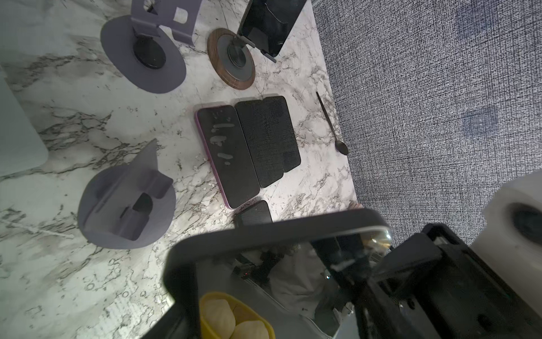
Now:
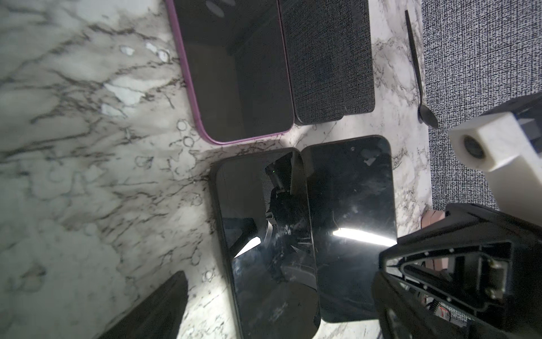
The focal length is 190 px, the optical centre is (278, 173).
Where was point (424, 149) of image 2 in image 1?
[344, 166]
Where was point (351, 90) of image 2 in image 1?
[285, 160]
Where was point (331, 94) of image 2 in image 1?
[275, 168]
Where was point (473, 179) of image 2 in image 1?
[378, 178]
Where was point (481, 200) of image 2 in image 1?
[384, 191]
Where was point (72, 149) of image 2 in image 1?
[197, 224]
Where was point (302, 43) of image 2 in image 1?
[259, 153]
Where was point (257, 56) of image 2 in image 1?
[242, 170]
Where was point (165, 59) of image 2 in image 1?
[214, 186]
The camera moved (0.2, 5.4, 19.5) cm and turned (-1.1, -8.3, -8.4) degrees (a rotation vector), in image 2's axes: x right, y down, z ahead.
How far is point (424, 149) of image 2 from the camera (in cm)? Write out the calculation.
In image 1: (344, 166)
Lens distortion: small
Corrected for the turn = (344, 166) rotated by (1.1, 8.3, 8.4) degrees = (377, 174)
Disparity in x = 377 − 424 = -47 px
Pixels from centre = 377 − 278 = 99 px
Depth = (focal length × move right − pixels from centre × move ahead) ÷ disparity = (190 × 0.2 − 99 × 19.5) ÷ (-47) = (38 − 1930.5) ÷ (-47) = -1892.5 ÷ (-47) = 40.3 cm
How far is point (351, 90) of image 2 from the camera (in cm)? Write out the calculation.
In image 1: (285, 160)
Lens distortion: small
Corrected for the turn = (285, 160) rotated by (1.1, 8.3, 8.4) degrees = (315, 159)
Disparity in y = 159 − 90 = 69 px
Pixels from centre = 159 − 173 = -14 px
Depth = (focal length × move down − pixels from centre × move ahead) ÷ disparity = (190 × 5.4 − (-14) × 19.5) ÷ 69 = (1026 − (-273)) ÷ 69 = 1299 ÷ 69 = 18.8 cm
